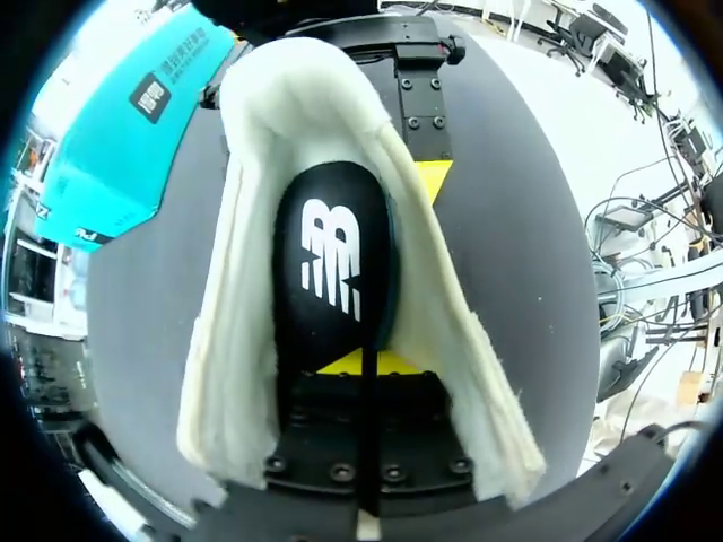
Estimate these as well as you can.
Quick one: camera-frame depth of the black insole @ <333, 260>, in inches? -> 3.8 in.
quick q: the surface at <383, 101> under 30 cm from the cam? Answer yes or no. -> Yes.
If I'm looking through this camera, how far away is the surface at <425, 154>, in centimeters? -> 9.7 cm.
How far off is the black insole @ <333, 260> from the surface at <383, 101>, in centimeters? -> 16.8 cm.
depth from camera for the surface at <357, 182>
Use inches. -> 3.7 in.
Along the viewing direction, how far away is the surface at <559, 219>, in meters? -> 0.142 m.
